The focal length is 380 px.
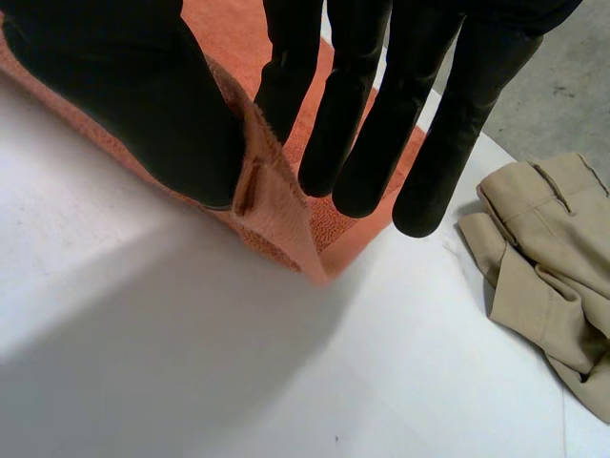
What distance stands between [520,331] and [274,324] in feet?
0.584

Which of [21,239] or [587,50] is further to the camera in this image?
[587,50]

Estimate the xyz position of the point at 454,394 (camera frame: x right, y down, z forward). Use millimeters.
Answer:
(82, 90, 200)

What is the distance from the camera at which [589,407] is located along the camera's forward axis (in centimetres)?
24.6

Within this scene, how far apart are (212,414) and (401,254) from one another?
0.164 metres

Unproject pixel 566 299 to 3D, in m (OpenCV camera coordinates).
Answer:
(0.181, 0.050, 0.254)

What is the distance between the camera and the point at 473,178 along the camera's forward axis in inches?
16.51

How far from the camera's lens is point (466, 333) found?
237 millimetres

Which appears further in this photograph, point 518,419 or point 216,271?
point 518,419

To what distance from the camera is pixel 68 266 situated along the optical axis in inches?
5.55

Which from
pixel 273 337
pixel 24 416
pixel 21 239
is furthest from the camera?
pixel 273 337

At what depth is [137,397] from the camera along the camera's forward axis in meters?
0.126

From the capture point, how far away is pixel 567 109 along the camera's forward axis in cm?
53.3

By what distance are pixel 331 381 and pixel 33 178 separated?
15.4 centimetres

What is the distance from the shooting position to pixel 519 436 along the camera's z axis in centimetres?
20.4

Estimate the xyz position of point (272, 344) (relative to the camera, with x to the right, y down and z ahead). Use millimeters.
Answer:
(-13, 52, 164)

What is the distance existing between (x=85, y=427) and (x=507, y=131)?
0.644m

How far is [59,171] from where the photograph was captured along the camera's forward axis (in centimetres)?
16.4

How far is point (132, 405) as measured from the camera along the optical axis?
12.4 cm

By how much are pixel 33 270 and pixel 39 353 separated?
0.103ft

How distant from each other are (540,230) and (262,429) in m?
0.241

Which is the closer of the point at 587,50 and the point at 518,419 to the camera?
the point at 518,419

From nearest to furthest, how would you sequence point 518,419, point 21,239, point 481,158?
point 21,239, point 518,419, point 481,158
